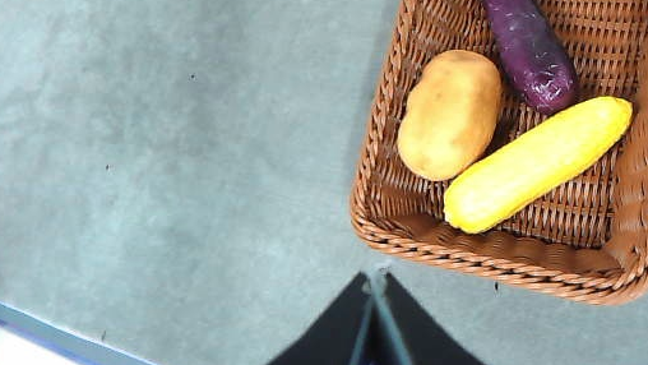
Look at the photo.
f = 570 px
From this view, does the orange-brown potato appear narrower than 4 centimetres? True or false?
False

To place the orange-brown potato at the horizontal centre of the image, should we move it left or right?
left

What camera-frame translation would place the orange-brown potato at (450, 112) exactly where the purple eggplant at (521, 29) is (left/right, up/down, forward/back)? Give it in cm.
4.8 to the right, 5.7 up, 1.8 forward

